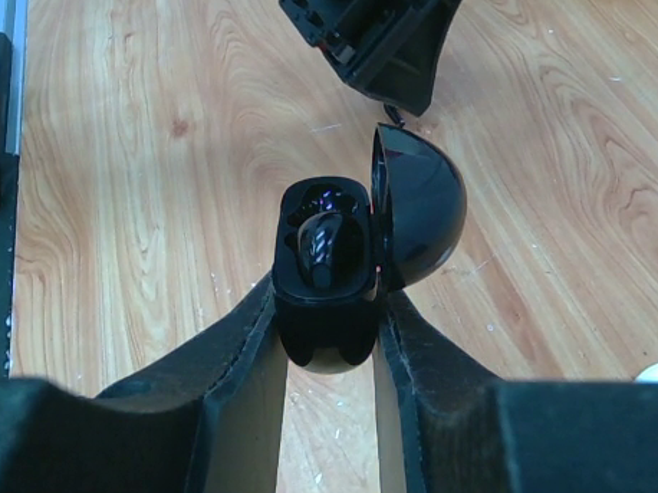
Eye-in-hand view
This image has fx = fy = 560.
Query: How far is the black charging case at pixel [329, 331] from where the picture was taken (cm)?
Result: 10.8
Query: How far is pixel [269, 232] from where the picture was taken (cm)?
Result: 33.8
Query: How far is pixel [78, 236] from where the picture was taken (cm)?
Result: 35.7
